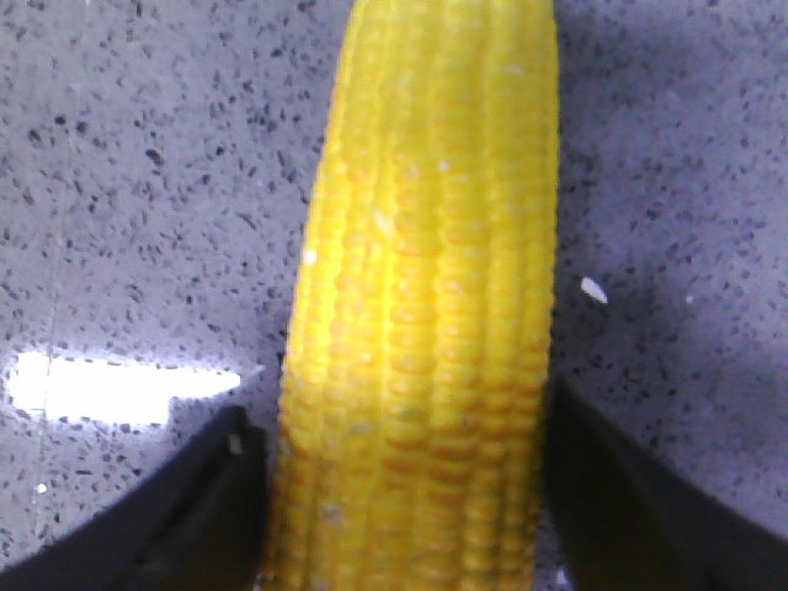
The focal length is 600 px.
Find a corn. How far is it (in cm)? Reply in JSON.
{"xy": [406, 486], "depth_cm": 10.1}
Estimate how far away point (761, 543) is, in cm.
6.7
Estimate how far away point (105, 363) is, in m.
0.144
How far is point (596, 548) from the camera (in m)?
0.091
